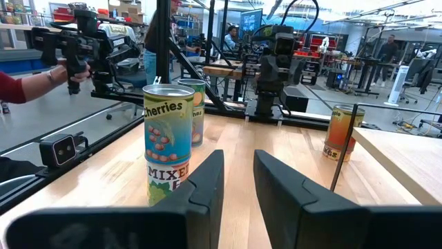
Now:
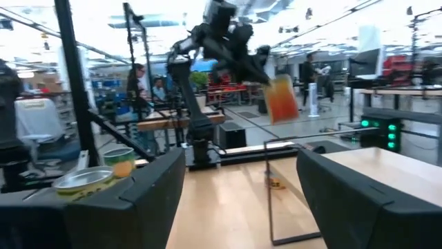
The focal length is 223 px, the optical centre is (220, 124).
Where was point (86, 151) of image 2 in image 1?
[159, 78]
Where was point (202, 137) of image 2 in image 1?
[271, 90]
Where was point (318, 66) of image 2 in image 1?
[420, 47]
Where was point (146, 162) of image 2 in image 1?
[211, 103]
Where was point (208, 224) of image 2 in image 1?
hidden
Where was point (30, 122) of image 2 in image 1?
hidden
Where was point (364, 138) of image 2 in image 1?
out of view
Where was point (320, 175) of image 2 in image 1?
on the gripper
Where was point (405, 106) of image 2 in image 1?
out of view
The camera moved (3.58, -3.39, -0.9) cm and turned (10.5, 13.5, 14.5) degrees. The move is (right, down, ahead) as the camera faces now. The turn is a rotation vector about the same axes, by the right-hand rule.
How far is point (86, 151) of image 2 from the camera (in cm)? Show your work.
Same point in image 1: (159, 78)
Lens distortion: small
Corrected for the turn = (159, 78) rotated by (-10.5, -13.5, -14.5) degrees = (94, 142)
Shift in y = 142 - 151 = -9 px, too small to triangulate
Depth: about 72.5 cm
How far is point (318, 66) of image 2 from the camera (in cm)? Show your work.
Same point in image 1: (420, 47)
Lens distortion: small
Corrected for the turn = (420, 47) rotated by (-10.5, -13.5, -14.5) degrees = (318, 66)
Shift in x = 318 - 318 = 0 px, too small to triangulate
Depth: about 564.6 cm
